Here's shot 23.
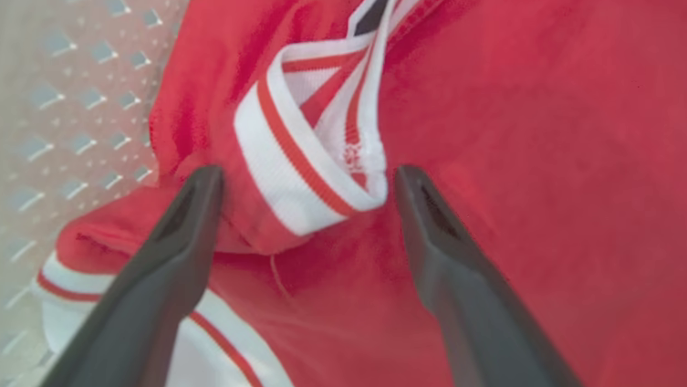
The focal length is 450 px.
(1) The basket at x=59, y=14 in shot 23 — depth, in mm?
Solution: about 102 millimetres
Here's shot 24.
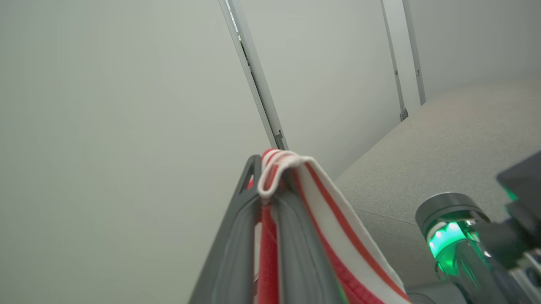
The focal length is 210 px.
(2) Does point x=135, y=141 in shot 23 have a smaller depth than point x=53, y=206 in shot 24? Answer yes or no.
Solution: yes
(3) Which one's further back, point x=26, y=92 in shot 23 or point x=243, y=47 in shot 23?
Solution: point x=243, y=47 in shot 23
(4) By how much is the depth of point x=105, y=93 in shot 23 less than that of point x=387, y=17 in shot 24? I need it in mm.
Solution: 1088 millimetres
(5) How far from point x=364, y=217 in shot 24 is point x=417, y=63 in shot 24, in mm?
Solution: about 1182 millimetres
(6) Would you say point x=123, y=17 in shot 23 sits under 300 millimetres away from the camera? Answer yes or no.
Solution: yes
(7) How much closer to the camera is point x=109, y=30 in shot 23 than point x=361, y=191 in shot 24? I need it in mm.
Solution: 421 millimetres
